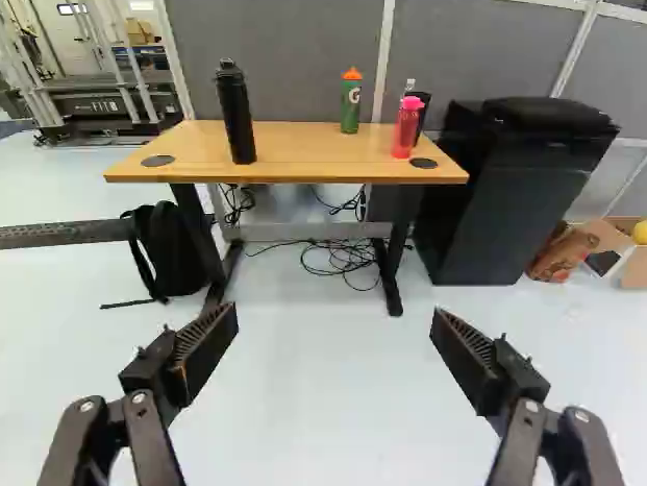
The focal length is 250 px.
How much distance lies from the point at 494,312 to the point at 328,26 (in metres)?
1.443

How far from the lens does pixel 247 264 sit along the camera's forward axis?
56.65 inches

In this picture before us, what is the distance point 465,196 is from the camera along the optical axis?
3.293 ft

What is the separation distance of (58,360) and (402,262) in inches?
64.04

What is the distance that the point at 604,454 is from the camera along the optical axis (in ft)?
0.250

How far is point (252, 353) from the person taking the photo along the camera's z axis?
3.327ft

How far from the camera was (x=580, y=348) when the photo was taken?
1010 millimetres

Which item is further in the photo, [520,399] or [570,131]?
[570,131]

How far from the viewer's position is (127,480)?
0.694 meters

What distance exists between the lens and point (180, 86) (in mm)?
1065

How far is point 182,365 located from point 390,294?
46.01 inches

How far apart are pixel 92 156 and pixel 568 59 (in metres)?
3.899

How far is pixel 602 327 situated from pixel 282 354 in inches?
59.31

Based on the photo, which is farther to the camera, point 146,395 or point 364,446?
point 364,446

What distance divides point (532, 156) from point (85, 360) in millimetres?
1861

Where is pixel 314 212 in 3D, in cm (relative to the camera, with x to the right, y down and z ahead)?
(-5.9, -19.1, 160.8)

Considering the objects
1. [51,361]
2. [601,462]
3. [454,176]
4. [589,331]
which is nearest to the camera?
[601,462]

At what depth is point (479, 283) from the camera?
1.272 meters

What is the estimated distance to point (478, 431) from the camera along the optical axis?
78.4 cm

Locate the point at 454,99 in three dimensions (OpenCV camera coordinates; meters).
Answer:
(0.605, -0.658, 1.154)

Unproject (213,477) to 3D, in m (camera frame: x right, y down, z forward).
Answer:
(-0.328, 0.695, 0.706)

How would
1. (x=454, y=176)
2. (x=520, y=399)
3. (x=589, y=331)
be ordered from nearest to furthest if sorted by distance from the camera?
(x=520, y=399) < (x=454, y=176) < (x=589, y=331)

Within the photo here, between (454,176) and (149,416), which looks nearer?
(149,416)
